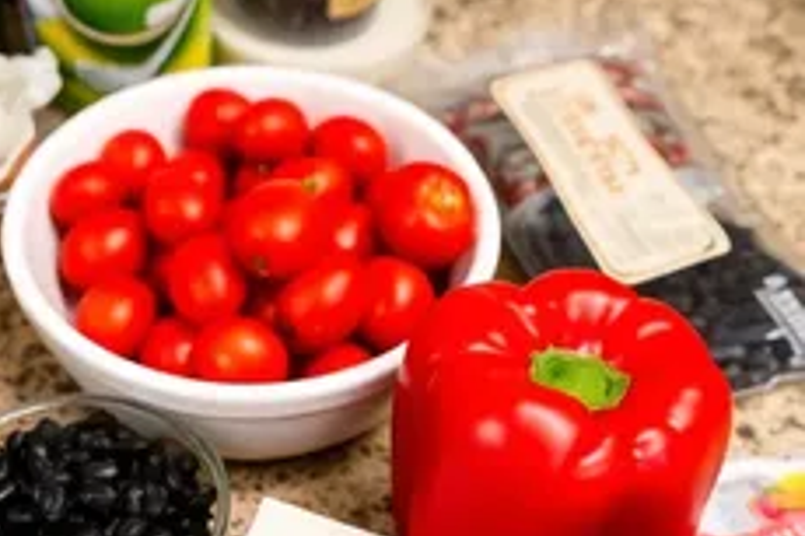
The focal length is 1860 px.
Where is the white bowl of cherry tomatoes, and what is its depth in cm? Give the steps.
Position in the image: (246, 250)
Edge pixels: (5, 264), (498, 232)
Size in the image = sqrt((498 - 5)**2 + (264 - 232)**2) = 494 px
True size ~ 17.1 cm
Depth = focal length * true size / size in the image = 1860 * 17.1 / 494 = 64.4 cm
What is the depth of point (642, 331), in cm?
57.2
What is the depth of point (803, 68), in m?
0.77
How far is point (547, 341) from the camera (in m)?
0.58
